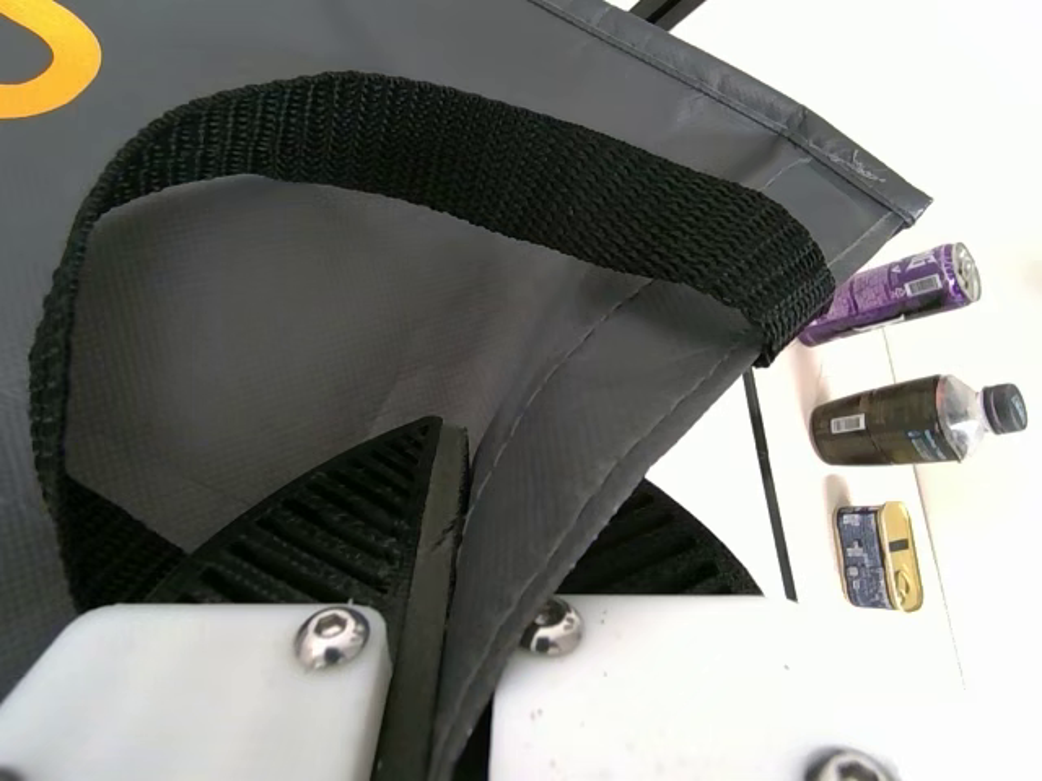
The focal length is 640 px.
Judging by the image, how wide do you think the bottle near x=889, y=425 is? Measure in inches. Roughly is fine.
3 inches

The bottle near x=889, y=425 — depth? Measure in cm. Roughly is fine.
56 centimetres

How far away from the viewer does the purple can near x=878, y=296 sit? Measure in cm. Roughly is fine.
57 centimetres

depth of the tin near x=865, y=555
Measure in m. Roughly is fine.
0.59 metres

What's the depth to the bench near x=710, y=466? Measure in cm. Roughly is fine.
52 centimetres

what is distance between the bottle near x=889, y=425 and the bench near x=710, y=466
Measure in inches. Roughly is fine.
7 inches

